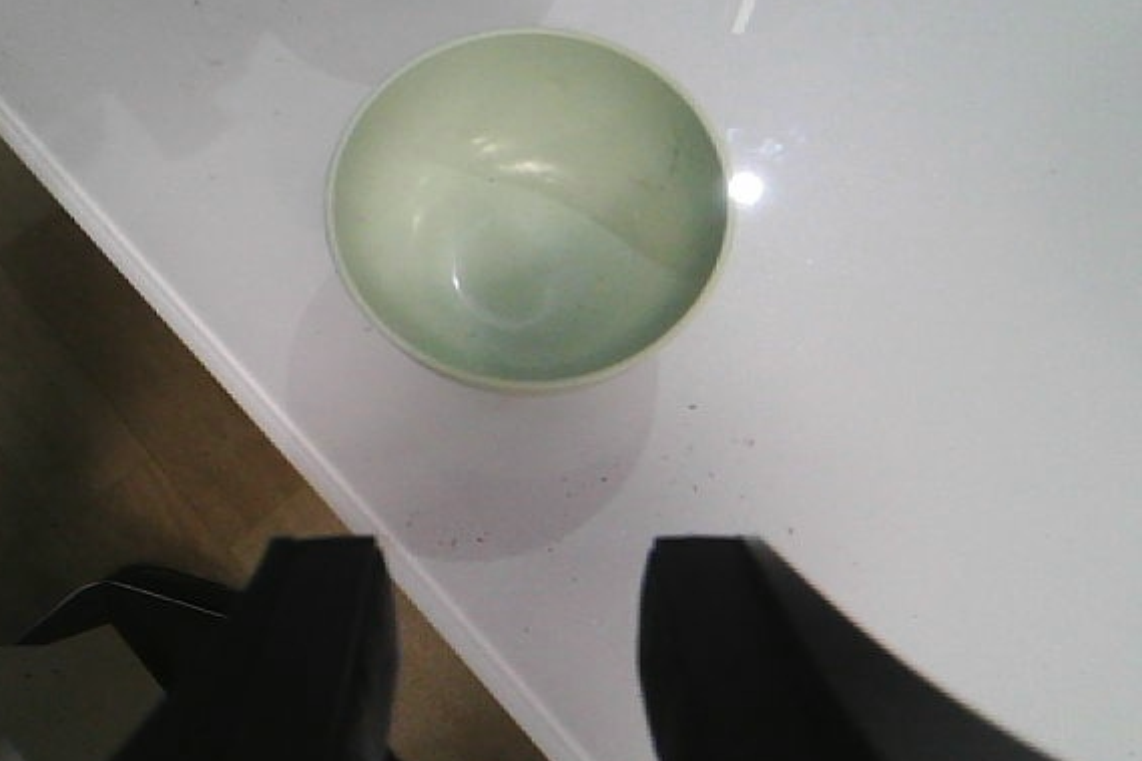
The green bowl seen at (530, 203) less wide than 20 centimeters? yes
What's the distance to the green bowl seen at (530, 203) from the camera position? around 15 inches
